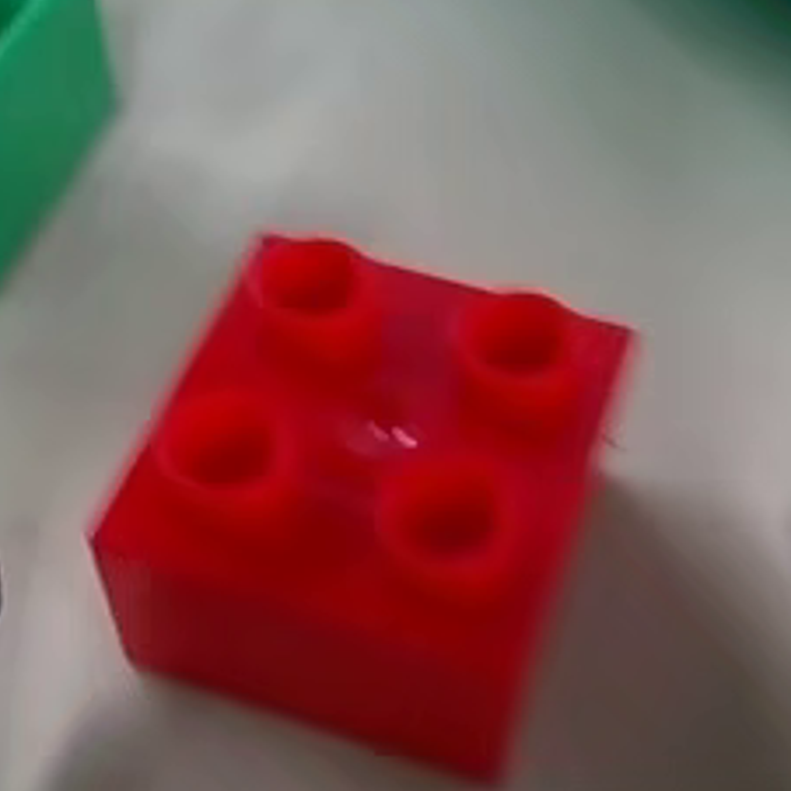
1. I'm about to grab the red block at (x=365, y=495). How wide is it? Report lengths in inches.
1.2 inches.
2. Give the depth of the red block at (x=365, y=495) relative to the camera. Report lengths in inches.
3.8 inches.
